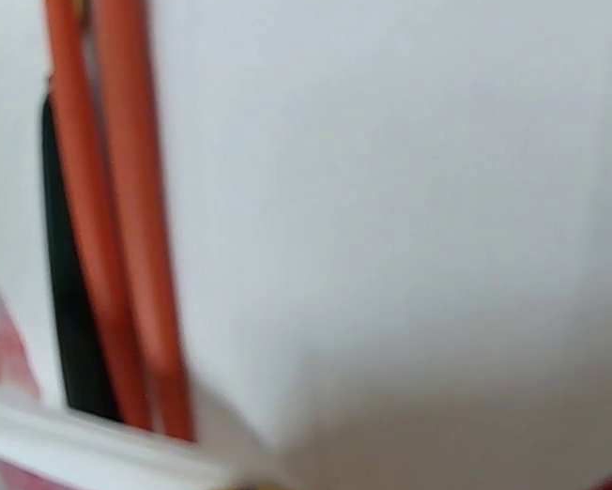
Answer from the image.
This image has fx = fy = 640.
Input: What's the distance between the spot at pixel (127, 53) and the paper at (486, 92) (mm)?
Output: Roughly 58 mm
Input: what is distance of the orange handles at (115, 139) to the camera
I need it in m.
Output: Roughly 0.094 m
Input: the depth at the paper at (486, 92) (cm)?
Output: Roughly 5.7 cm
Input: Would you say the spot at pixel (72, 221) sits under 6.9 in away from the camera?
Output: Yep
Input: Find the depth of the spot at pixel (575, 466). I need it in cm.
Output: Roughly 5.6 cm
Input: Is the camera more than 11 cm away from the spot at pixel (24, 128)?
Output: Yep
